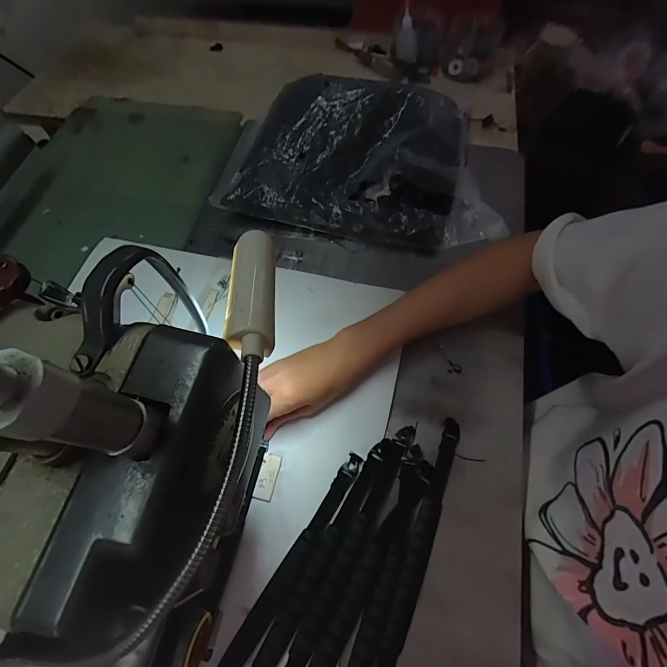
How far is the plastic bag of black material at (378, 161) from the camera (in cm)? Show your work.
Opposite edges: (217, 183), (509, 233)
True span: about 39.3 cm
Apparent span = sqrt((509 - 217)^2 + (233 - 183)^2) = 296 px
Focal length: about 360 px
Distance = focal length * true span / apparent span = 360 * 39.3 / 296 = 47.8 cm
